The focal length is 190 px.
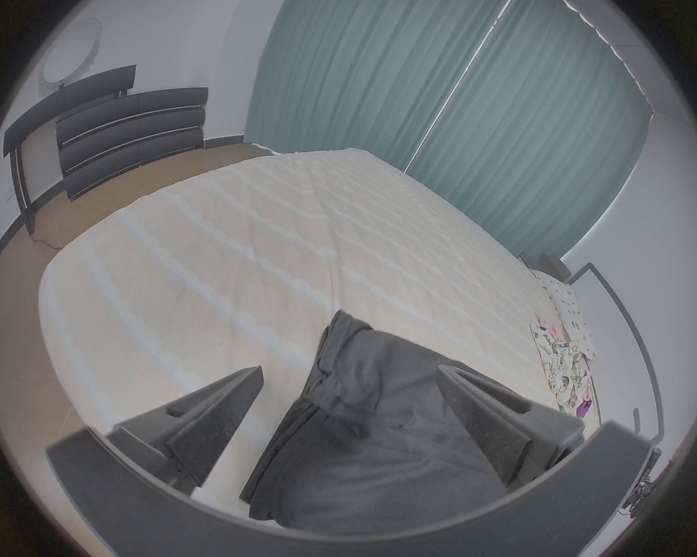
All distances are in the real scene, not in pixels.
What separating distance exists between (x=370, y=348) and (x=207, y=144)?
2.16 meters

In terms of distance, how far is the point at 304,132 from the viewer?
140.3 cm

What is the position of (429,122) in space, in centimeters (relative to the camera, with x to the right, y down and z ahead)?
(59.5, -112.9, 104.6)

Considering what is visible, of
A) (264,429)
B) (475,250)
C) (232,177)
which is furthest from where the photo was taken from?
(475,250)

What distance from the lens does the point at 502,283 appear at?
1.889 ft

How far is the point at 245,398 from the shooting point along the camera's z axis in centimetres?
7.3

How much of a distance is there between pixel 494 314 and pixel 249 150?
218.9cm

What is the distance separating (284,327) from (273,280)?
0.06m

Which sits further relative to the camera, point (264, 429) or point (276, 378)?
point (276, 378)

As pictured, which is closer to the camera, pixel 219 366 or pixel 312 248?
pixel 219 366

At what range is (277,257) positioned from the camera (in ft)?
0.82

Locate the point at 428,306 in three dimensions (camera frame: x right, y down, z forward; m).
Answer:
(0.140, 0.048, 0.309)

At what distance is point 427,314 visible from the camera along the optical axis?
0.961 feet

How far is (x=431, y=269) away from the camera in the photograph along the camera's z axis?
0.39m

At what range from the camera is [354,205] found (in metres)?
0.45

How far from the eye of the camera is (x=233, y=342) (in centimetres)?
15.8

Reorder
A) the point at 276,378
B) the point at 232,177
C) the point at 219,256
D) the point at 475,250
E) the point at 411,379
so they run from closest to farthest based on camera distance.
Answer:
1. the point at 276,378
2. the point at 411,379
3. the point at 219,256
4. the point at 232,177
5. the point at 475,250

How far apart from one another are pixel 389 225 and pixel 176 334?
17.55 inches

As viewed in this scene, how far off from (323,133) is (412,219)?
1398 millimetres

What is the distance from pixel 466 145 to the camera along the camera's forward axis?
104.7cm

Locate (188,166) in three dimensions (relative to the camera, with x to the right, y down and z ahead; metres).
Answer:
(-1.152, -0.810, 0.980)

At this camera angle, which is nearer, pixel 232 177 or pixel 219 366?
pixel 219 366

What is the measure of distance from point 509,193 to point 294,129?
190.1 centimetres
